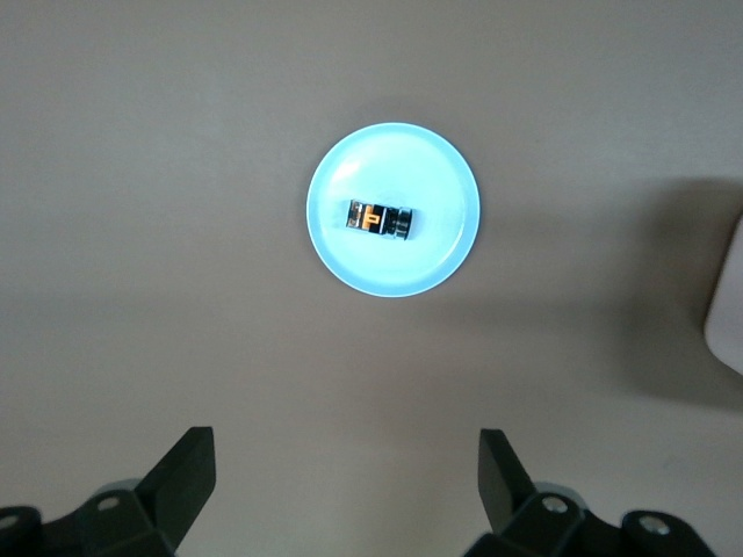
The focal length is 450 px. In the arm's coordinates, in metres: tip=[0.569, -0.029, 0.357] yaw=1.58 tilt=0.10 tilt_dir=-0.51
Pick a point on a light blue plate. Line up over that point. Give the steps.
Light blue plate: pixel (392, 165)
Spot straight below the gripper: (382, 283)
Error right in the picture ≈ 0.013 m
Error up in the picture ≈ 0.130 m
Picture right, in the arm's axes = (cos(yaw), sin(yaw)) = (cos(1.58), sin(1.58)) = (-0.009, 1.000)
Picture up, in the arm's axes = (-sin(yaw), cos(yaw)) = (-1.000, -0.009)
Move = error right · picture right + error up · picture up = 0.013 · (-0.009, 1.000) + 0.130 · (-1.000, -0.009) = (-0.130, 0.012) m
Target = tip + move = (0.569, -0.029) + (-0.130, 0.012) = (0.439, -0.017) m
Length of the move = √((-0.130)² + 0.012²) = 0.131 m
Already lined up (within 0.02 m)? 0.131 ≥ 0.02, so no
